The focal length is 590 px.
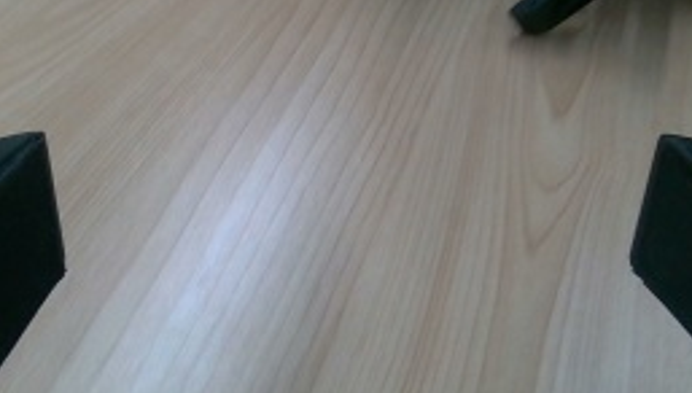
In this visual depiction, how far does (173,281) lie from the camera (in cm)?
19.9

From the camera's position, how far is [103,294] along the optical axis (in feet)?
0.634

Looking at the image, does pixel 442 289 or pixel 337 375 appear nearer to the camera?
pixel 337 375

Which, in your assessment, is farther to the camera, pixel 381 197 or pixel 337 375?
pixel 381 197

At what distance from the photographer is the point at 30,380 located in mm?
176

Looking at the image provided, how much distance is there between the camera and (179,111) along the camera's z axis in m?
0.238

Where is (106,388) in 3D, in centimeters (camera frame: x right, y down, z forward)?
(-7.4, 5.9, 17.8)

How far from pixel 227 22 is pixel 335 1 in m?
0.056

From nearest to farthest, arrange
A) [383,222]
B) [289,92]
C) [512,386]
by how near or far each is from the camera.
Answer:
1. [512,386]
2. [383,222]
3. [289,92]

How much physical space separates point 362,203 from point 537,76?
0.114 metres

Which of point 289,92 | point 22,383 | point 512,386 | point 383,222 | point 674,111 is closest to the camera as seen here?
point 22,383

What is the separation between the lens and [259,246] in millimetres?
211

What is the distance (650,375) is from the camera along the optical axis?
0.205 metres

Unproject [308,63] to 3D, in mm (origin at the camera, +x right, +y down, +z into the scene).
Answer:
(-18, -61, 263)

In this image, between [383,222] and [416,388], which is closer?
[416,388]

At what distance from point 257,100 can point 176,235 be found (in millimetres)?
71

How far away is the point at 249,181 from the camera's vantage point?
225 mm

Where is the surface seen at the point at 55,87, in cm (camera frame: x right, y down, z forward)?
(-12.3, -4.6, 23.7)

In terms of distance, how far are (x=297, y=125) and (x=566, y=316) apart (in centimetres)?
12.5

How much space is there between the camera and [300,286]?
0.205m

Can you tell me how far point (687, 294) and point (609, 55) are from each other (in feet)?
0.789

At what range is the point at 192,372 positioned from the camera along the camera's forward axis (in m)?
0.184

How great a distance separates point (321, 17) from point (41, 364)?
192 millimetres
